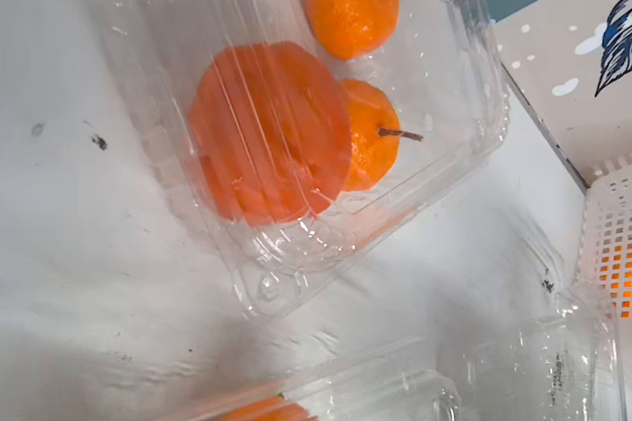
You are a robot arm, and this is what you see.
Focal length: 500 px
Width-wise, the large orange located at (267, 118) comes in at 6.6 centimeters.
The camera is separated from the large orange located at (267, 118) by 19.8 centimeters.
